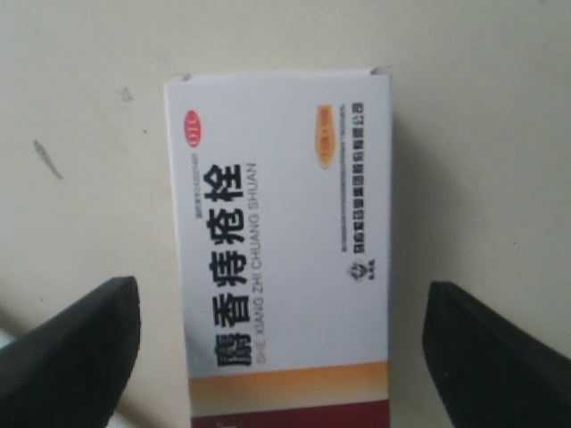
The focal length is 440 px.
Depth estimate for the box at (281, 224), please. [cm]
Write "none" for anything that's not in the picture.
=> 11.6 cm
